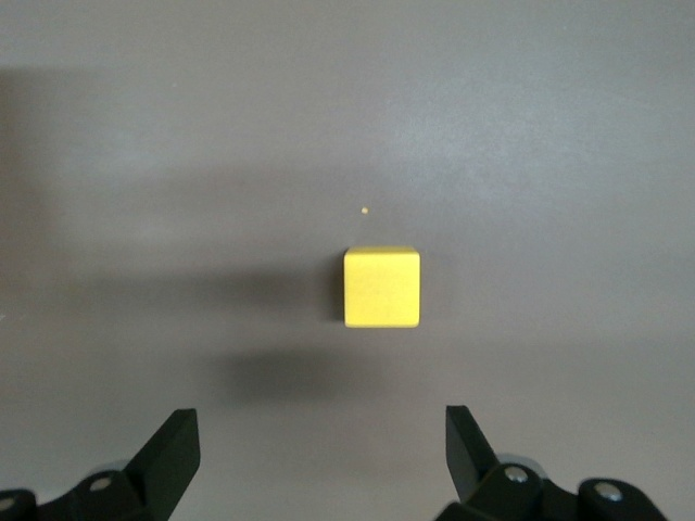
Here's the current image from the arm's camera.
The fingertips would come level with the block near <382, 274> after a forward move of 9 centimeters.
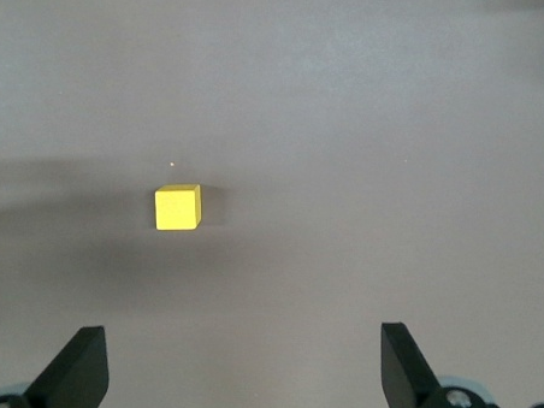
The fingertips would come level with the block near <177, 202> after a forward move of 40 centimeters.
